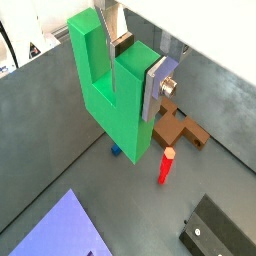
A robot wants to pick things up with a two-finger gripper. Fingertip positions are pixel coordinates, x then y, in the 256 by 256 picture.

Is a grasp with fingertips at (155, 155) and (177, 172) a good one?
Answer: Yes

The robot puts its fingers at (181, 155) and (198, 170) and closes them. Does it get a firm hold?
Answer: No

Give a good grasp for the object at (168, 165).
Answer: [[156, 157], [175, 168]]

